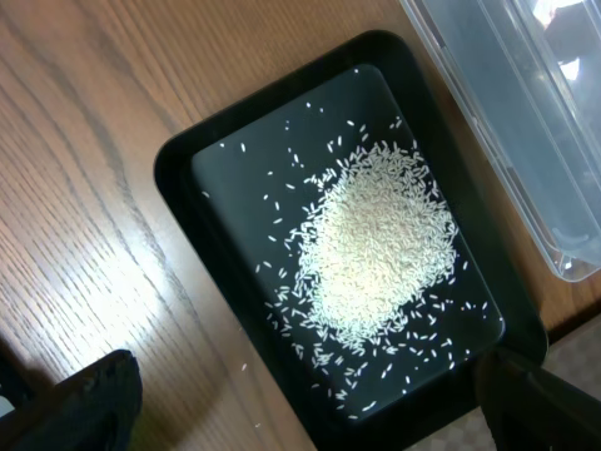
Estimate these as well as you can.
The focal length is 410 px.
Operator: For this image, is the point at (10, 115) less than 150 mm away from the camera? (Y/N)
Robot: N
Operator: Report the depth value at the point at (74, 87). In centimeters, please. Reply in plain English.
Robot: The estimated depth of the point at (74, 87) from the camera is 28.6 cm.
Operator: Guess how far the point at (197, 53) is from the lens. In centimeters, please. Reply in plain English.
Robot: In this image, the depth of the point at (197, 53) is roughly 29.0 cm.
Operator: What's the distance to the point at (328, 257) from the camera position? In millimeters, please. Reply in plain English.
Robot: Looking through the camera, the point at (328, 257) is about 311 mm away.
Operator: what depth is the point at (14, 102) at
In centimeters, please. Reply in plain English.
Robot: Along the camera's viewing axis, the point at (14, 102) is 28.5 cm out.
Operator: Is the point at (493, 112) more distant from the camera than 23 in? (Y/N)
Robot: N
